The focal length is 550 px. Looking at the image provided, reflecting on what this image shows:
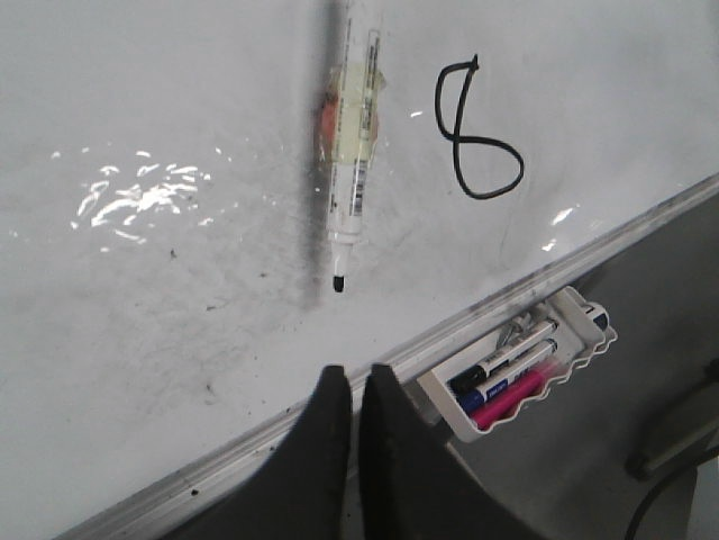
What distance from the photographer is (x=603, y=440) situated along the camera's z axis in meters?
1.405

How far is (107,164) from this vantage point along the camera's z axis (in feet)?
0.637

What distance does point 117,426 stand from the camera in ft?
0.670

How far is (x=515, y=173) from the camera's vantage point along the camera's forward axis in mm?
335

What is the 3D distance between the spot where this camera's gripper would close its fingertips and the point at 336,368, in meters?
0.011

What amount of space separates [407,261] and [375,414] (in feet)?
0.648

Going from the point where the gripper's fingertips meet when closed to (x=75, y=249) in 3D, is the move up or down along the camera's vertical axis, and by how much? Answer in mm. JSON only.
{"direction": "up", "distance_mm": 32}

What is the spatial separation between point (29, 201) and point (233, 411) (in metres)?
0.112

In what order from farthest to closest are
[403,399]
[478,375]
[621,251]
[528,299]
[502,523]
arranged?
[478,375]
[621,251]
[528,299]
[403,399]
[502,523]

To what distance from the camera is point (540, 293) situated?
0.356 m

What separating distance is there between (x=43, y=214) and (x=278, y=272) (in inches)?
3.61

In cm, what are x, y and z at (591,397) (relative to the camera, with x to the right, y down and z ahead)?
(57.7, 37.4, 139.2)

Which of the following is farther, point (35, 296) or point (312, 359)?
point (312, 359)

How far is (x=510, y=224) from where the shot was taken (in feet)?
1.108

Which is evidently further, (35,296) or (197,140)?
(197,140)

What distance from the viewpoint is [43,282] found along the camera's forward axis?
0.185 m

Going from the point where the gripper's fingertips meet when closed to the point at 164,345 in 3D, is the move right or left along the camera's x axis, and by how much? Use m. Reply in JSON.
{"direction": "left", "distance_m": 0.074}

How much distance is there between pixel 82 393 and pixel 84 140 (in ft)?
0.287

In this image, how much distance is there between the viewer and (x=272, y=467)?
7.6cm

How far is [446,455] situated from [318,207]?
181 mm

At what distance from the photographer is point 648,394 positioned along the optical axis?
1.527m

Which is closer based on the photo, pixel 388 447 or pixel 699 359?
pixel 388 447

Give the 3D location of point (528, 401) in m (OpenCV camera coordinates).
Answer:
(0.145, 0.132, 0.480)

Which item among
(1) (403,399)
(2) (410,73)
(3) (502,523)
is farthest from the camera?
(2) (410,73)

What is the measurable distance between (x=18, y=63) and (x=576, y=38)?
1.040ft

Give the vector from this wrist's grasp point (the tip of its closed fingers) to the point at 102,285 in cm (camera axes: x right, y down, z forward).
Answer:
(-9.0, -2.0, 8.1)

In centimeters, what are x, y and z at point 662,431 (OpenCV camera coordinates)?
(76.9, 46.8, 142.5)
